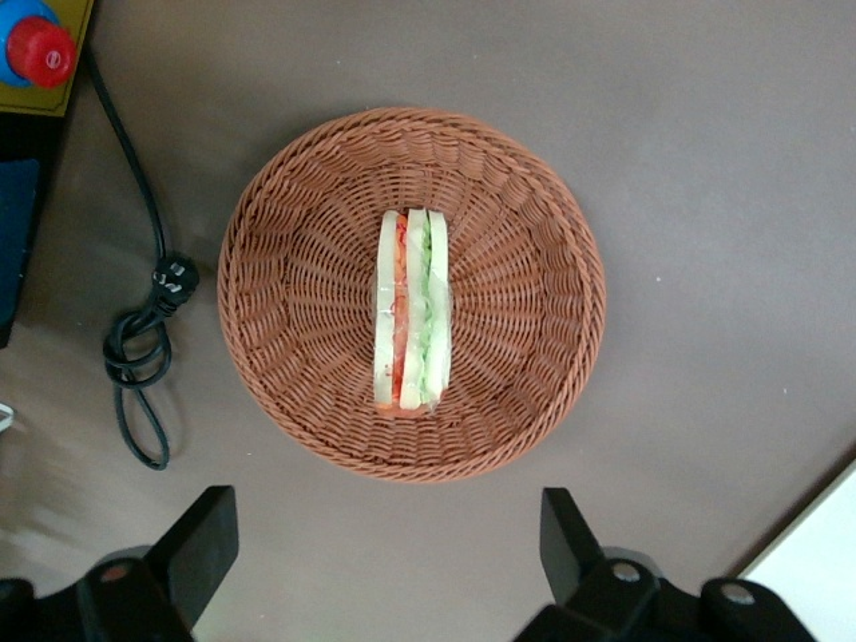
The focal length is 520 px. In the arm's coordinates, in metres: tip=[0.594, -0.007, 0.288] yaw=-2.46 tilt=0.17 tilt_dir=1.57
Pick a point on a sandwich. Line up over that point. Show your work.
Sandwich: at (413, 310)
Going straight down, the gripper lands at: (443, 317)
Error right in the picture ≈ -0.020 m
Error up in the picture ≈ 0.005 m
Picture right, in the arm's axes = (cos(yaw), sin(yaw)) = (cos(-2.46), sin(-2.46)) = (-0.777, -0.630)
Picture up, in the arm's axes = (-sin(yaw), cos(yaw)) = (0.630, -0.777)
Move = error right × picture right + error up × picture up = -0.020 × (-0.777, -0.630) + 0.005 × (0.630, -0.777) = (0.019, 0.009) m
New position = tip + move = (0.594, -0.007) + (0.019, 0.009) = (0.613, 0.002) m
Length of the move = √(0.019² + 0.009²) = 0.021 m
Lined up already (within 0.02 m)? 0.021 ≥ 0.02, so no
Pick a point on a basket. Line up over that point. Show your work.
Basket: at (535, 228)
Going straight down, the gripper lands at: (443, 317)
Error right in the picture ≈ 0.065 m
Error up in the picture ≈ 0.054 m
Picture right, in the arm's axes = (cos(yaw), sin(yaw)) = (cos(-2.46), sin(-2.46)) = (-0.777, -0.630)
Picture up, in the arm's axes = (-sin(yaw), cos(yaw)) = (0.630, -0.777)
Move = error right × picture right + error up × picture up = 0.065 × (-0.777, -0.630) + 0.054 × (0.630, -0.777) = (-0.016, -0.083) m
New position = tip + move = (0.594, -0.007) + (-0.016, -0.083) = (0.578, -0.090) m
Length of the move = √((-0.016)² + (-0.083)²) = 0.085 m
Lined up already (within 0.02 m)? 0.085 ≥ 0.02, so no
